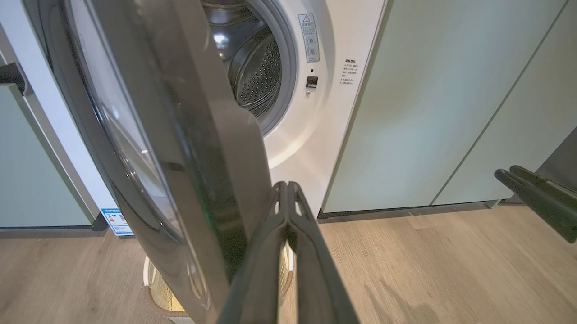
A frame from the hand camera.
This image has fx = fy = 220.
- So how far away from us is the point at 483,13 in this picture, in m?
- 0.392 meters
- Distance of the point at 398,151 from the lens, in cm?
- 57.7 centimeters
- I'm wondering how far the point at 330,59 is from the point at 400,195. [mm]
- 519 millimeters
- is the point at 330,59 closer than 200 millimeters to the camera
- No
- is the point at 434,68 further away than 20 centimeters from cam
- Yes
